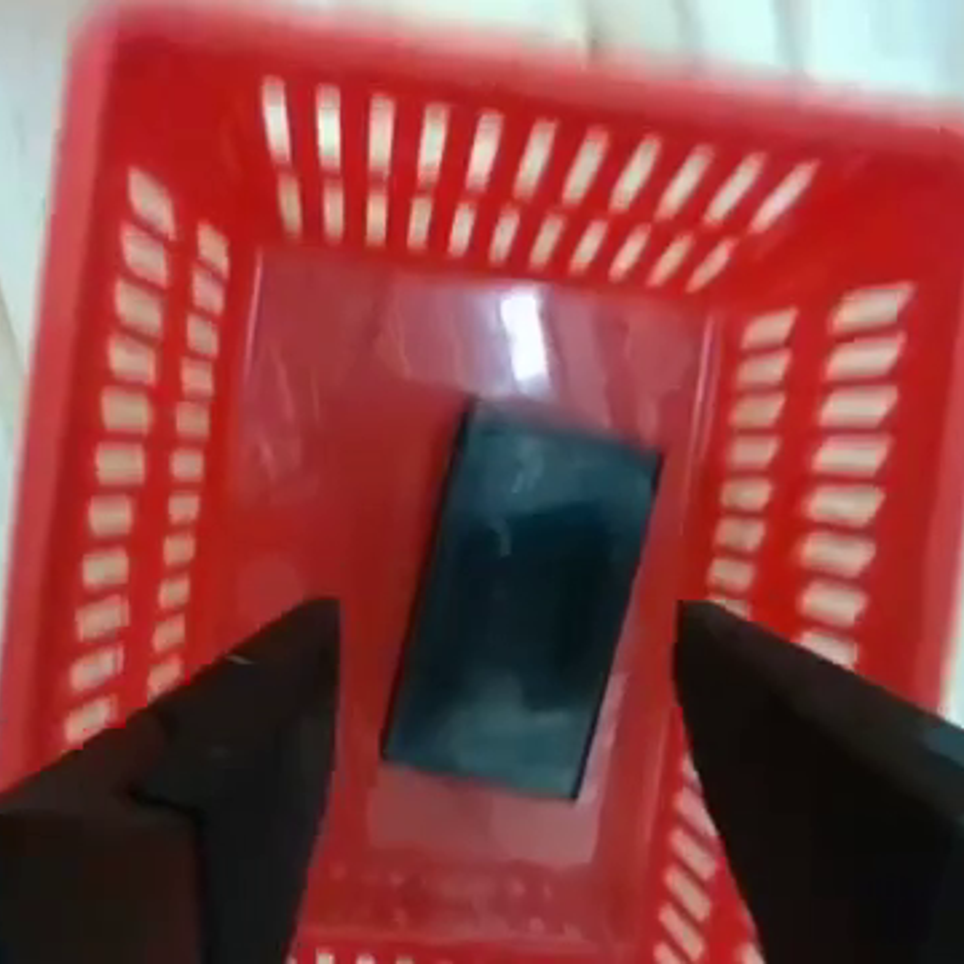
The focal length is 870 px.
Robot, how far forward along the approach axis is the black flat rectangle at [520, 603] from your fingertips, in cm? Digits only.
3.3
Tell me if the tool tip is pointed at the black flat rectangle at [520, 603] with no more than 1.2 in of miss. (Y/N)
Y.
